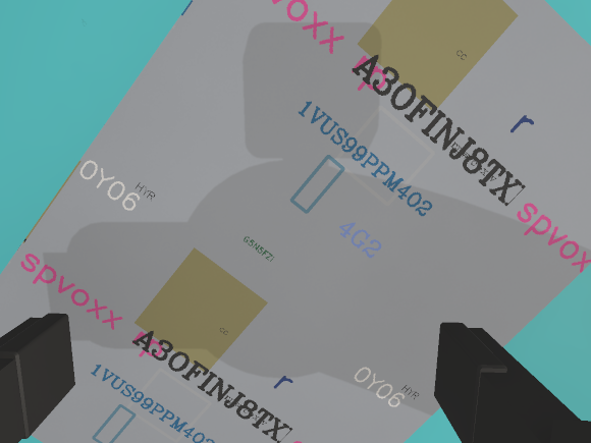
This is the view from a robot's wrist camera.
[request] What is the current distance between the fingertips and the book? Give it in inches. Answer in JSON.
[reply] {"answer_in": 2.1}
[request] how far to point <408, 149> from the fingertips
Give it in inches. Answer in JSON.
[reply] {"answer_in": 3.3}
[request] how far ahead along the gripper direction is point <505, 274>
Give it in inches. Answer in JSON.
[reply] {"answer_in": 1.1}
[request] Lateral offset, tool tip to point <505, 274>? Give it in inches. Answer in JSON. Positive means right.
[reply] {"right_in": 3.5}
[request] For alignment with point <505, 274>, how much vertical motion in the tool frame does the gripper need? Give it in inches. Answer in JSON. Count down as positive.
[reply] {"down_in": -0.6}
